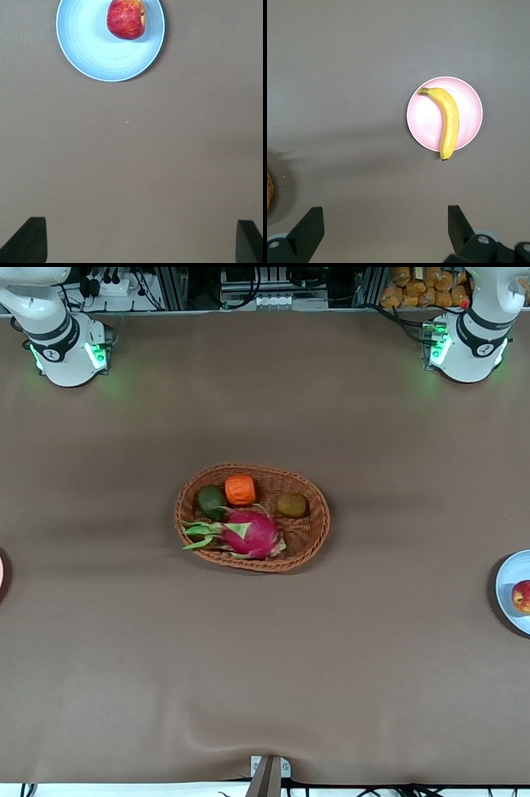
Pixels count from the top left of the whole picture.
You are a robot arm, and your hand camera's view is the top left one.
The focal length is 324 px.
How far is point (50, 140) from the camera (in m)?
0.66
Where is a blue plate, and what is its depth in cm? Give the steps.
Pixel: (88, 47)
Edge pixels: (56, 25), (165, 25)
Size in pixels = 165 − 56 = 109 px
Physical size ≈ 20.1 cm
Distance from the camera = focal length × physical size / size in pixels = 324 × 20.1 / 109 = 59.7 cm
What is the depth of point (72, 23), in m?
0.60
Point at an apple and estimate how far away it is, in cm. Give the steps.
Pixel: (126, 18)
Edge pixels: (107, 17), (144, 17)
Size in pixels = 144 − 107 = 37 px
Physical size ≈ 6.1 cm
Distance from the camera = focal length × physical size / size in pixels = 324 × 6.1 / 37 = 53.4 cm
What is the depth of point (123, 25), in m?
0.53
